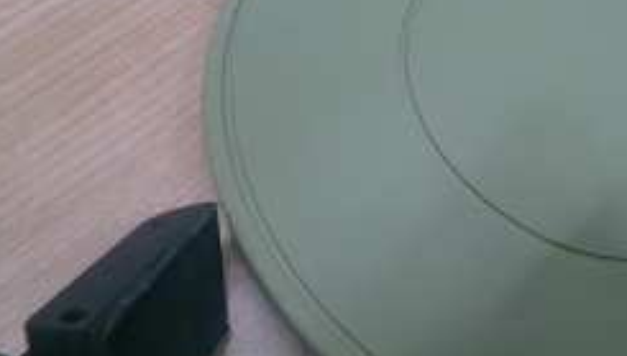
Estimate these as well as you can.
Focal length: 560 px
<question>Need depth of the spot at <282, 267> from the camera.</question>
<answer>8.8 cm</answer>
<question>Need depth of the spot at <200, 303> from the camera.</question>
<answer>8.2 cm</answer>
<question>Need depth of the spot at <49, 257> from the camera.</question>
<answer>10.6 cm</answer>
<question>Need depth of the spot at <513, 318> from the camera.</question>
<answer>8.4 cm</answer>
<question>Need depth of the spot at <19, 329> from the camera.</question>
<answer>10.1 cm</answer>
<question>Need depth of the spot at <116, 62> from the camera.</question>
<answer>12.3 cm</answer>
